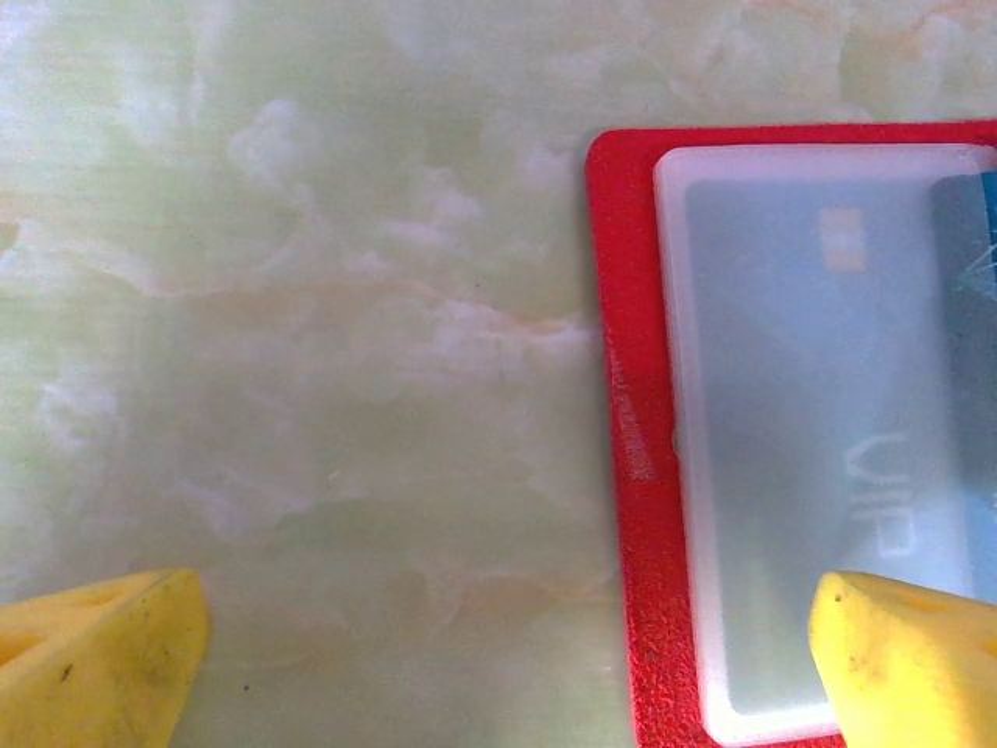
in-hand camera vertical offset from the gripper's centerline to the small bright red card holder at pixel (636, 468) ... up by 9 millimeters
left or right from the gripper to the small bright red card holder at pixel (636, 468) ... right
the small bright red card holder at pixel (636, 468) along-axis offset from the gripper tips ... 14 millimeters
